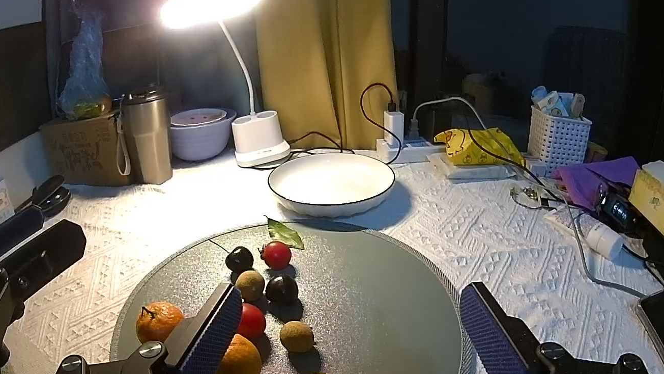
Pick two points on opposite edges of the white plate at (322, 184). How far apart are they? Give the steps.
Actual size ≈ 17.3 cm
Edges: (268, 184), (393, 184)
Apparent size = 393 - 268 = 125 px
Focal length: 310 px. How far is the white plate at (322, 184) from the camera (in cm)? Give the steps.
Distance from the camera = focal length × actual size / apparent size = 310 × 17.3 / 125 = 42.9 cm
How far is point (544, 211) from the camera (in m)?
0.387
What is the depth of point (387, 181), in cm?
43.4
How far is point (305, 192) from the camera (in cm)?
44.5
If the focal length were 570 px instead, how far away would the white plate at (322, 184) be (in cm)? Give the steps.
Distance from the camera = focal length × actual size / apparent size = 570 × 17.3 / 125 = 78.9 cm
